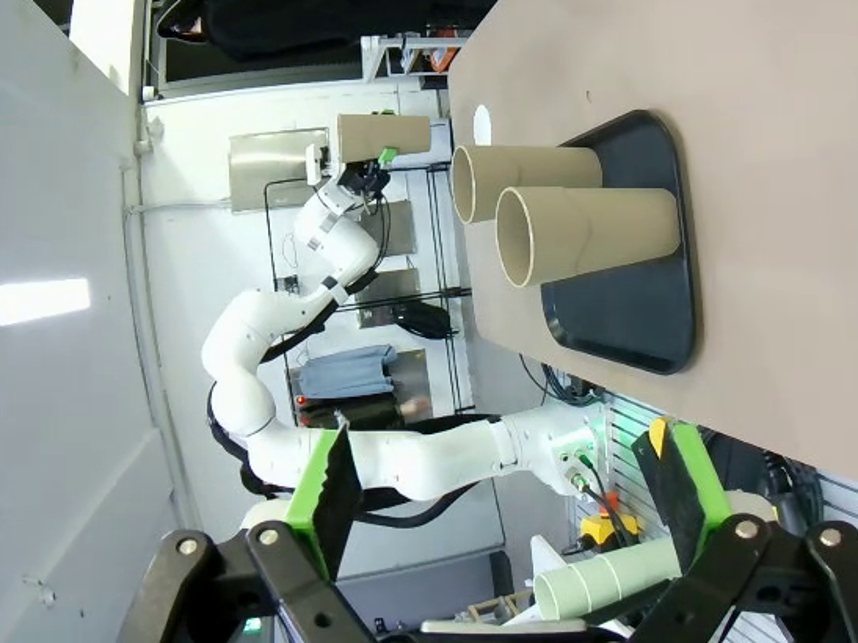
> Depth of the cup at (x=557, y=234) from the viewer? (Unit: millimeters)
Roughly 451 mm from the viewpoint.
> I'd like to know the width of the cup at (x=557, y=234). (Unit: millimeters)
Something like 71 mm.
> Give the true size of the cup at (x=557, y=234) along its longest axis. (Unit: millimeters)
It's about 170 mm long.
